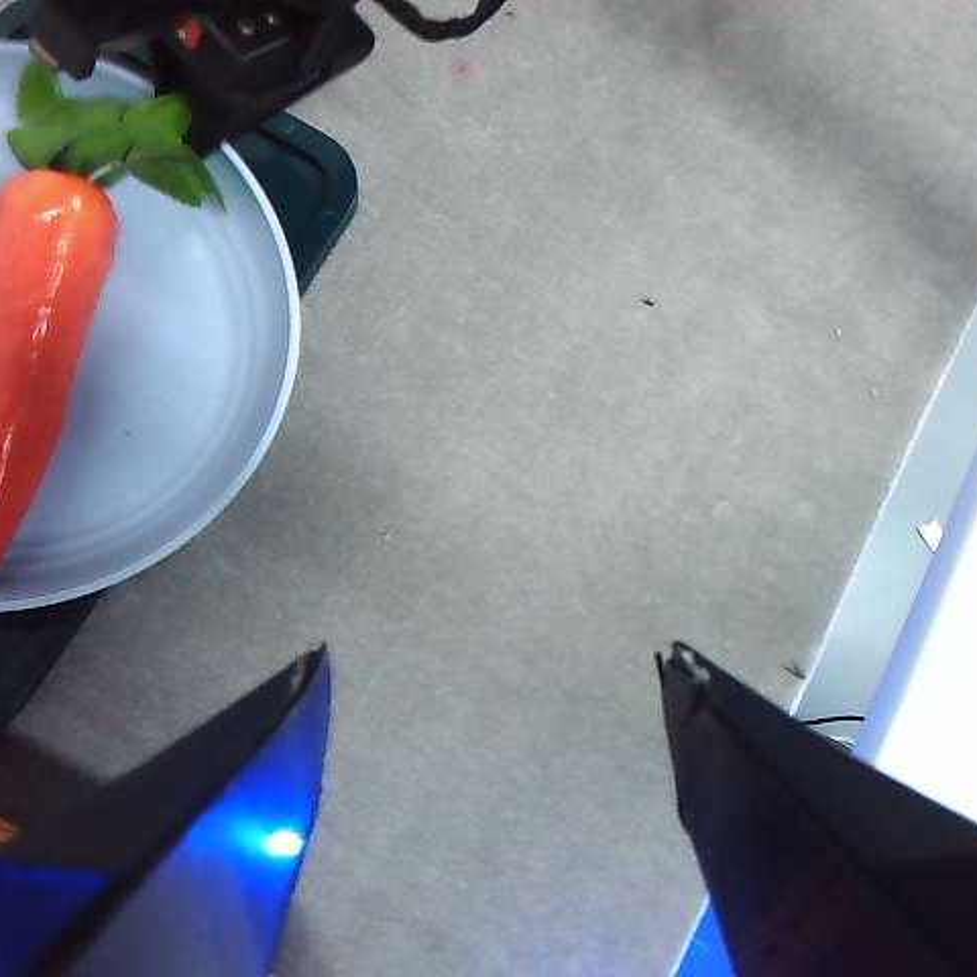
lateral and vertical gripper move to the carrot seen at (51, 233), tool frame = Left: 6.0 inches, up: 1.7 inches
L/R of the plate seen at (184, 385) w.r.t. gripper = Left
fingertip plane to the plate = 8.8 inches
